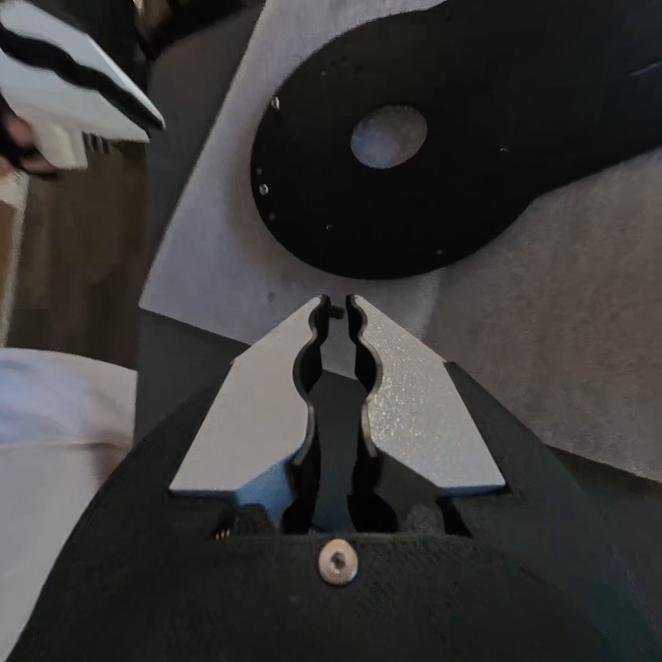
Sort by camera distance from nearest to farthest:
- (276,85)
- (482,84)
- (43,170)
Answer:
(482,84) → (276,85) → (43,170)

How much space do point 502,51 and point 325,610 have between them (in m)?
0.233

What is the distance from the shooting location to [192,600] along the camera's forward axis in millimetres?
48

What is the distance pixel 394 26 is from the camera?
18.9cm

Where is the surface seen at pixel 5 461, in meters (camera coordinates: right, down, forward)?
(-0.173, 0.069, 0.189)

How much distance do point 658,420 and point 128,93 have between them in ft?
0.982

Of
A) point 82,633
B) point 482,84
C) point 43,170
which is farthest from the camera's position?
point 43,170

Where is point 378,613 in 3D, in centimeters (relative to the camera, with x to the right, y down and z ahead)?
(0.7, 3.8, 4.5)

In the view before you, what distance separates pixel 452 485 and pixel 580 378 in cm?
10.0

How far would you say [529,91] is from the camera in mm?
157

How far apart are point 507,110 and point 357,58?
9.2 cm

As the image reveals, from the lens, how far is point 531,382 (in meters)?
0.135

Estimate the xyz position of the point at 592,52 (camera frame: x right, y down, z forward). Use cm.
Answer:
(12.4, -13.1, 15.2)

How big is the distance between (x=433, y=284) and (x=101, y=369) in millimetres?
262

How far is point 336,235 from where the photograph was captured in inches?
6.78

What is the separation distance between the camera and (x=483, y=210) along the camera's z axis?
15.1cm

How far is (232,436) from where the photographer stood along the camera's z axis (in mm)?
76

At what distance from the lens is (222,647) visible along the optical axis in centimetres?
4.3

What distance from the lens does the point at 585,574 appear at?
51mm

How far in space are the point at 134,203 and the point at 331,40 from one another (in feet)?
6.323

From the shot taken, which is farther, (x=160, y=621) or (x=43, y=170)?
(x=43, y=170)

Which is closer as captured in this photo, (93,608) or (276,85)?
(93,608)
